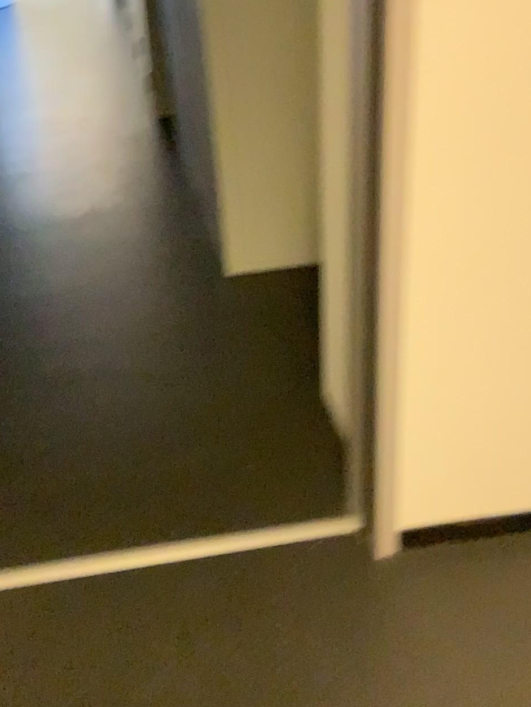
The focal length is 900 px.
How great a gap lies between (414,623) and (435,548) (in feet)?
0.63

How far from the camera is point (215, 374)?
2.28 metres

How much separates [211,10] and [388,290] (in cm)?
133

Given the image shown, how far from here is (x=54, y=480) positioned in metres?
1.91

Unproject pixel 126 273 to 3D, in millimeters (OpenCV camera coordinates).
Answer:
(-441, -255, 2855)

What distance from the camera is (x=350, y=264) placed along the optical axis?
1491 millimetres

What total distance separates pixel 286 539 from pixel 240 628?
9.1 inches

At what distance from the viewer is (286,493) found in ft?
6.01

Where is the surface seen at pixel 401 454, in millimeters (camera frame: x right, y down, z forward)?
(235, 175, 1570)

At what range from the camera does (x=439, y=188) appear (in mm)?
1348

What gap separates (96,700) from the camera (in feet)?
4.62

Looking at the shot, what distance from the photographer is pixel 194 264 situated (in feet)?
9.48

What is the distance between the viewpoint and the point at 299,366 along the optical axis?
2.30m

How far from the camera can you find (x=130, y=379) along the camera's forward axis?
2.28 metres

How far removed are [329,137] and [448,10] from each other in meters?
0.45

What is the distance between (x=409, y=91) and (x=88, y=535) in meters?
1.02

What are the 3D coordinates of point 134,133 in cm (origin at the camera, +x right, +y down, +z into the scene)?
(-62, -104, 423)

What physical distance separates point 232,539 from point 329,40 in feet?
3.10
